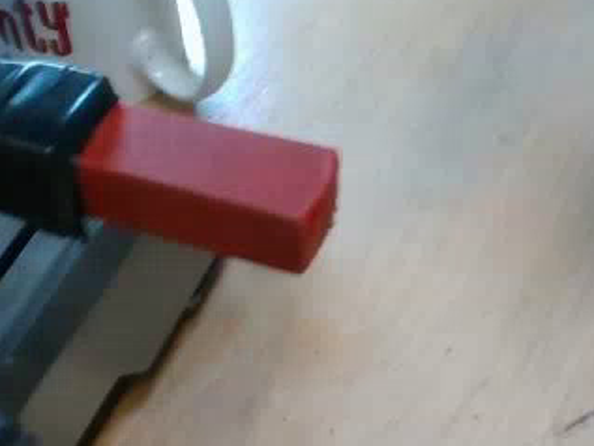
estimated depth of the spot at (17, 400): 30.0 cm
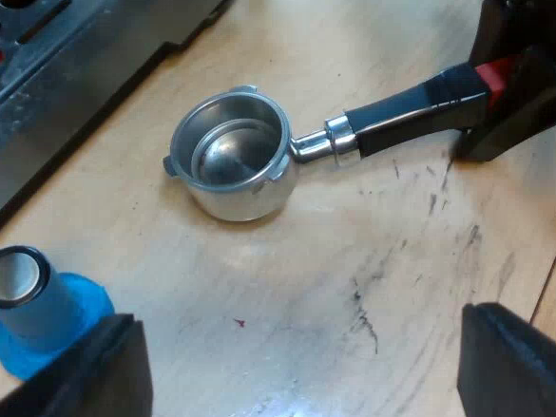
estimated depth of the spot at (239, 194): 26.3 cm
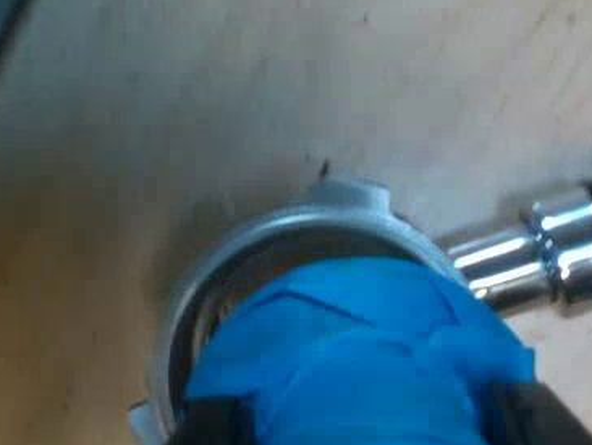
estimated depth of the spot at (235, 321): 13.1 cm
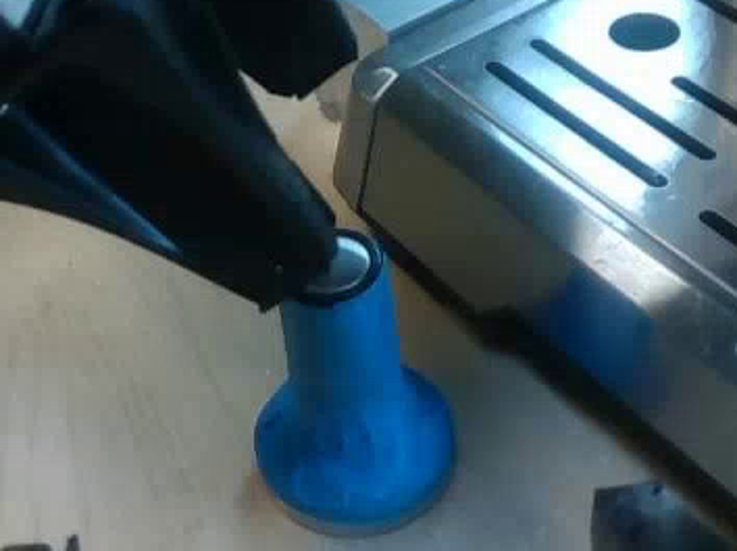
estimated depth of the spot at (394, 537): 31.0 cm
